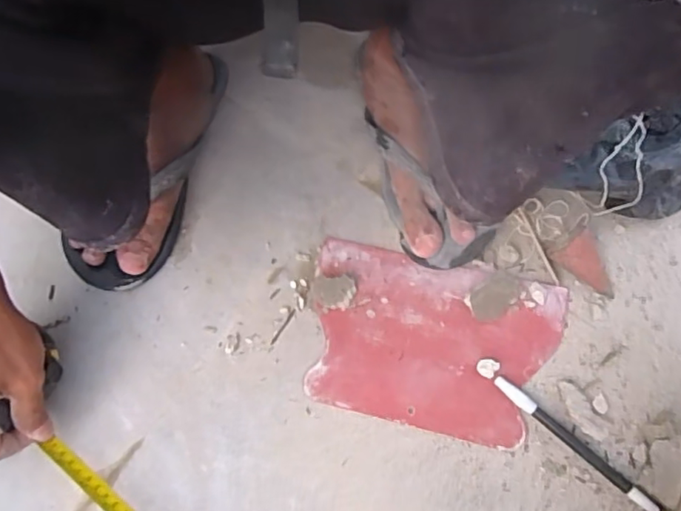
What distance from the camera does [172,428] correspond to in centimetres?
48.3

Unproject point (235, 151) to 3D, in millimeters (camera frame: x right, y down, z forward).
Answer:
(-104, -103, 580)

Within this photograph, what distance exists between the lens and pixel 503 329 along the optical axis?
1.606 ft

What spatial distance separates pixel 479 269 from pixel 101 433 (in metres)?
0.348

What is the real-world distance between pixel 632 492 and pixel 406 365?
19.3cm

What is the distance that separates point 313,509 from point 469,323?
19.5cm

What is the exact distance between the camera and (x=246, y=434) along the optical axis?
0.475 metres

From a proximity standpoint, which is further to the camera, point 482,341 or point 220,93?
point 220,93

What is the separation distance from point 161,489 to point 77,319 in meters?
0.170

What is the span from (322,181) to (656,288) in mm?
314

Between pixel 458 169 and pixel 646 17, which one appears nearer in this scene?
pixel 646 17

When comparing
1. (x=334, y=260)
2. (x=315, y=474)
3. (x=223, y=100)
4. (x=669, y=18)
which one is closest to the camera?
(x=669, y=18)

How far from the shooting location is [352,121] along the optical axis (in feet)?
1.901

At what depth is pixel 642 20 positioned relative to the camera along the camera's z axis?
0.214 m

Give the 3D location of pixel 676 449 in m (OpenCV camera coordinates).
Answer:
(0.252, 0.145, 0.432)

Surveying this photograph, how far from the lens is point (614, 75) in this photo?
0.820ft

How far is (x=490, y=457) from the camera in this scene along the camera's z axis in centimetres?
45.8

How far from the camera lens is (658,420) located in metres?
0.450

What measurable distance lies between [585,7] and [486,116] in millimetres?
132

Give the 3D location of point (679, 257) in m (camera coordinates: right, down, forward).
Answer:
(0.299, 0.002, 0.508)

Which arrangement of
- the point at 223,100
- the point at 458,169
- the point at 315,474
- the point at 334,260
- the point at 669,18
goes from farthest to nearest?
the point at 223,100
the point at 334,260
the point at 315,474
the point at 458,169
the point at 669,18

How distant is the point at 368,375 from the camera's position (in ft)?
1.585

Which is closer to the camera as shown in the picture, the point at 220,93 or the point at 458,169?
the point at 458,169
